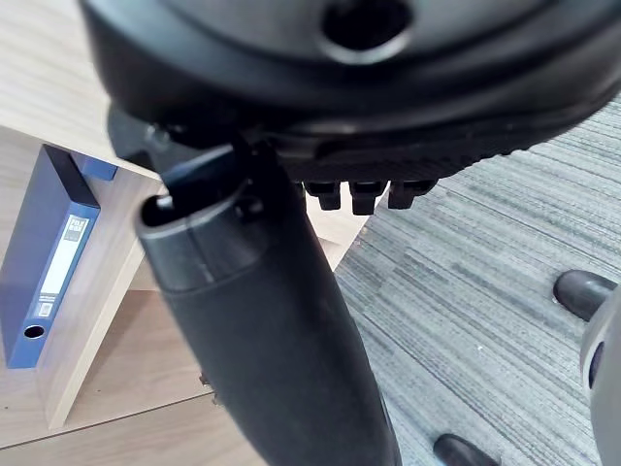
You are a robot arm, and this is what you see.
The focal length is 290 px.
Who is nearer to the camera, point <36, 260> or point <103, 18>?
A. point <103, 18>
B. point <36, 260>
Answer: A
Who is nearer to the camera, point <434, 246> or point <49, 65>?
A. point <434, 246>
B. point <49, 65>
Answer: B
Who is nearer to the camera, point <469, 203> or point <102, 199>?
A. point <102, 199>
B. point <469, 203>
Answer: A
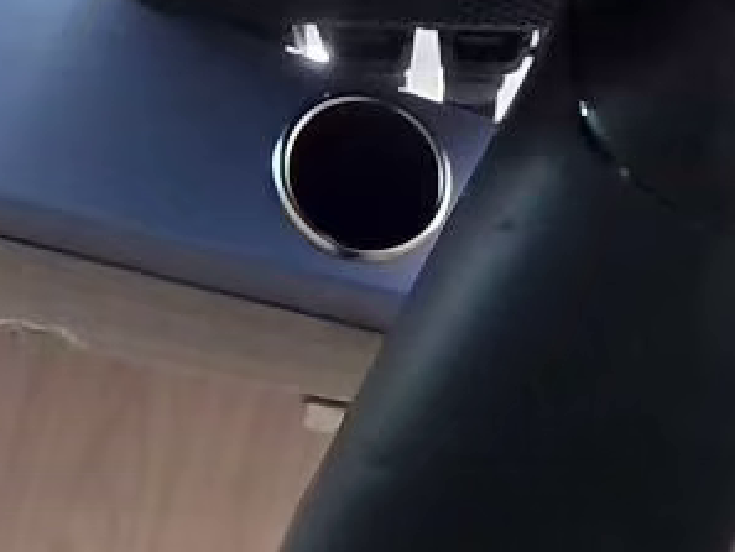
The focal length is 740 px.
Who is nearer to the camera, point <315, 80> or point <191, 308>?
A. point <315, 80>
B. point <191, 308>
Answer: A
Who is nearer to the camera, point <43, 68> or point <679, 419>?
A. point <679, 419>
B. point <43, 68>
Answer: A
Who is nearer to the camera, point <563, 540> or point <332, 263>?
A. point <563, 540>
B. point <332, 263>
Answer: A
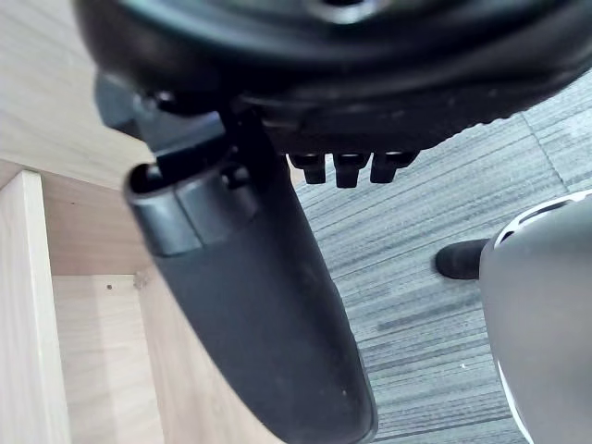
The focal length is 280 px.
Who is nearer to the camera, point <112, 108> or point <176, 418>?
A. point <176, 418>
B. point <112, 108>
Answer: B
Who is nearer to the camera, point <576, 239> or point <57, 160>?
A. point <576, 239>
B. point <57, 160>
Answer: A
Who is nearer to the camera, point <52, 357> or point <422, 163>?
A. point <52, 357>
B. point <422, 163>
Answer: A
